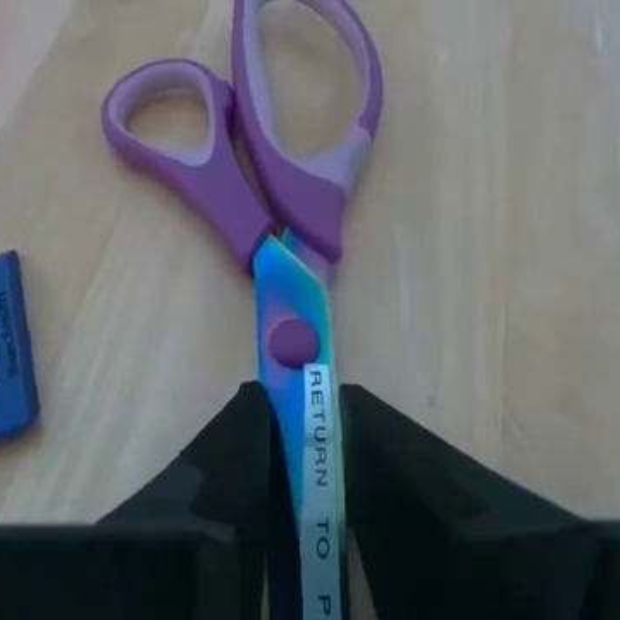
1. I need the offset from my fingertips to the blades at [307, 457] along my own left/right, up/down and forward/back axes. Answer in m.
Move the gripper 0.001 m left, 0.001 m down and 0.015 m back.
